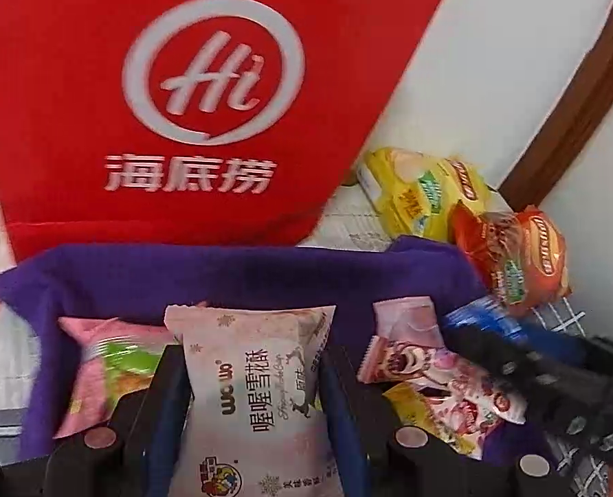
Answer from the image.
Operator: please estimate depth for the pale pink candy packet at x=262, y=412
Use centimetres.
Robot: 9.7 centimetres from the camera.
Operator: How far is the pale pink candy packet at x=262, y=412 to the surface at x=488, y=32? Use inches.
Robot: Roughly 18.1 inches in a straight line.
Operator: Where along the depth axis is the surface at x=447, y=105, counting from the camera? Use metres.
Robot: Approximately 0.463 metres.
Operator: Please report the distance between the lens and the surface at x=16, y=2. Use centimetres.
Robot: Close to 11.4 centimetres.
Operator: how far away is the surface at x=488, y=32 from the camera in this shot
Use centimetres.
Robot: The surface at x=488, y=32 sits about 39.3 centimetres away.
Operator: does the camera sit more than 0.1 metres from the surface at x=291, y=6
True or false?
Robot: True
